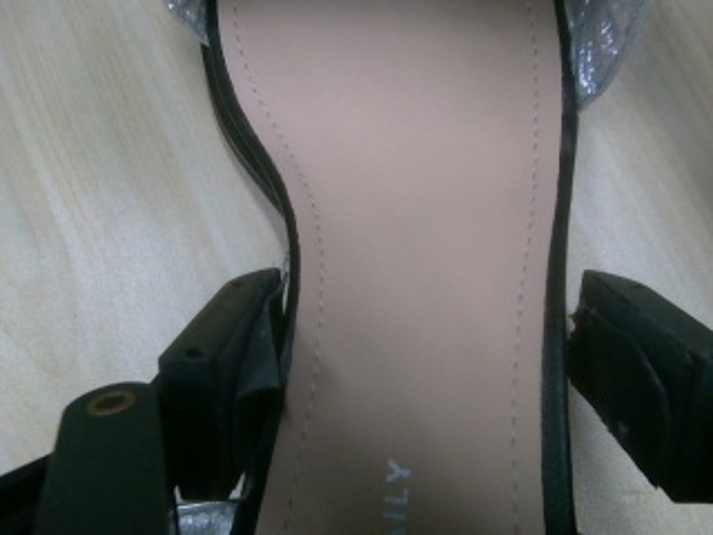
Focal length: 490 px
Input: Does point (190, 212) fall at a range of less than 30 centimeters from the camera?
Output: Yep.
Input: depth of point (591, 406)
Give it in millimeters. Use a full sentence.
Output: The z-distance from the camera to point (591, 406) is 85 millimeters.
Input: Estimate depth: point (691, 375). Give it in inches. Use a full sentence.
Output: In camera coordinates, point (691, 375) has a depth of 2.5 inches.
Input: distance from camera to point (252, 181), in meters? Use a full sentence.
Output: In this image, the depth of point (252, 181) is roughly 0.123 meters.
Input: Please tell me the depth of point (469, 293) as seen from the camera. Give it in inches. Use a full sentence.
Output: Looking through the camera, point (469, 293) is about 3.2 inches away.
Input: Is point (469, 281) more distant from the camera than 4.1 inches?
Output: Nope.
